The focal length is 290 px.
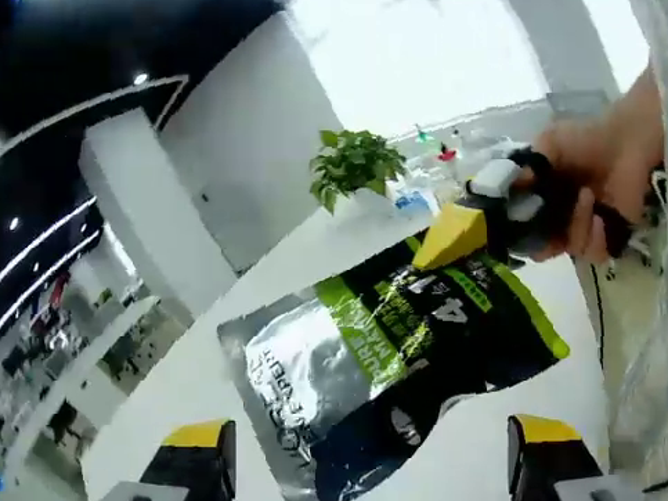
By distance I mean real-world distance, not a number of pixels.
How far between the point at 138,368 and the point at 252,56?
3379 mm

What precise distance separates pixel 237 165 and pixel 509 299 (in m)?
3.238

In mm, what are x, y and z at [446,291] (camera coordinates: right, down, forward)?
(56, 20, 137)

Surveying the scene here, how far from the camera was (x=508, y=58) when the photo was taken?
1556mm

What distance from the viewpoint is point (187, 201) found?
8.485ft

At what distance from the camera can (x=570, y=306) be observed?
33.4 cm

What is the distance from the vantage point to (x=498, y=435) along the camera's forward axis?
23.9 cm

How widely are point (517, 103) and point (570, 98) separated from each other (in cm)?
48.5

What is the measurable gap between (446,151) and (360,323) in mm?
810

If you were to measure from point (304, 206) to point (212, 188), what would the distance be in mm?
1277

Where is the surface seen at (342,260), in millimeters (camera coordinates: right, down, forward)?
(25, 31, 873)

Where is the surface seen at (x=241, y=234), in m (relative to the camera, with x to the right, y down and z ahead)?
(-1.137, -0.213, 3.466)

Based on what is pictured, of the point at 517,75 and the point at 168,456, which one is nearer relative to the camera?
the point at 168,456

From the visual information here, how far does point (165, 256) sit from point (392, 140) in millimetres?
2194

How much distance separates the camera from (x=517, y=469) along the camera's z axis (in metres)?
0.058

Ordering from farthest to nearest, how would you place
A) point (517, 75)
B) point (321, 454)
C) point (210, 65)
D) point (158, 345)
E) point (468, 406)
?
1. point (158, 345)
2. point (210, 65)
3. point (517, 75)
4. point (468, 406)
5. point (321, 454)

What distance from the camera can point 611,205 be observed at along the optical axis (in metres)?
0.138

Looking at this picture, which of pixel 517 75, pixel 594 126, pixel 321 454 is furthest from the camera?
pixel 517 75

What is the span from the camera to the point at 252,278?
3.727ft

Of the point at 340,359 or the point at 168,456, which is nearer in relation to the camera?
the point at 168,456

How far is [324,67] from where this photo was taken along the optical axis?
7.142 ft

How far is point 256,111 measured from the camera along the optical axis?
259.6 cm

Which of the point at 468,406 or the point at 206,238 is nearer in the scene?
the point at 468,406
